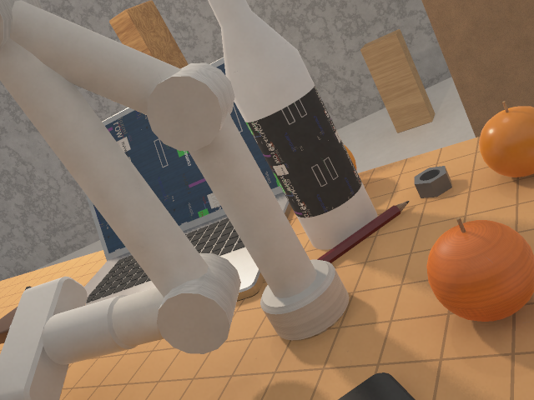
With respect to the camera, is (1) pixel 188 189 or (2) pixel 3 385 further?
(1) pixel 188 189

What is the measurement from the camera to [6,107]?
3.934m

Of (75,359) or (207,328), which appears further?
(75,359)

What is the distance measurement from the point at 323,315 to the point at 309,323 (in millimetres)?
13

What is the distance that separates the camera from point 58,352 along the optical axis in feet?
1.407

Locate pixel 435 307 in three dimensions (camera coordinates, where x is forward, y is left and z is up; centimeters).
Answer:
(37.8, -12.0, -7.7)

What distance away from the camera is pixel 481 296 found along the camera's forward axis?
0.311 meters

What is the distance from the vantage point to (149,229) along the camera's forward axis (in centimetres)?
37.1

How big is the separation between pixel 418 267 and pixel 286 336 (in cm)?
12.0

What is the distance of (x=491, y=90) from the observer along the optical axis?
169.7cm

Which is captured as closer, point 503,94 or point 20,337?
point 20,337

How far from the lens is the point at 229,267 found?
40.8cm

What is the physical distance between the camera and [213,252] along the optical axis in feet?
2.128

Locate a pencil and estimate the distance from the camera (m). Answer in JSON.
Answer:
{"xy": [363, 232], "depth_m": 0.512}

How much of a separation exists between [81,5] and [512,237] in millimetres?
3791

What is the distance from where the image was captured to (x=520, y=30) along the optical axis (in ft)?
5.181

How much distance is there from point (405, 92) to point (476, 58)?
1252mm

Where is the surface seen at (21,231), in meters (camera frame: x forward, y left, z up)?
(4.358, 2.024, -0.258)
